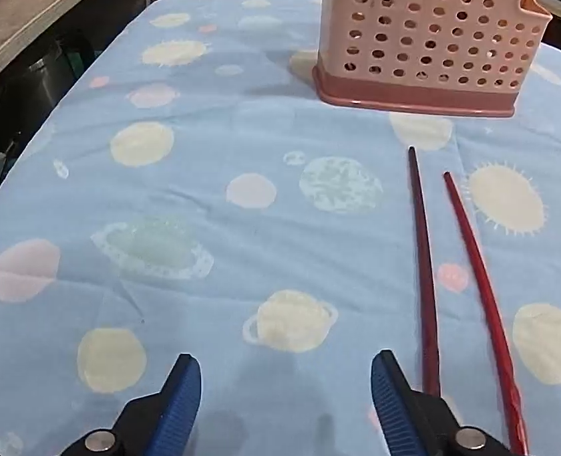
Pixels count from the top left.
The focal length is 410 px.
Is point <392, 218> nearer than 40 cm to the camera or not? yes
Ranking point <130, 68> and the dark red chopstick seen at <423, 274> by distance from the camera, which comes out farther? point <130, 68>
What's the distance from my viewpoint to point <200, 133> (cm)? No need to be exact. Looks like 28 cm.
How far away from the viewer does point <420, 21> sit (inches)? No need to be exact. About 10 in from the camera.
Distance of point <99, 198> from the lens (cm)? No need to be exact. Roughly 24 cm.
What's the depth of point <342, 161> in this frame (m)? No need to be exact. Around 0.27 m.
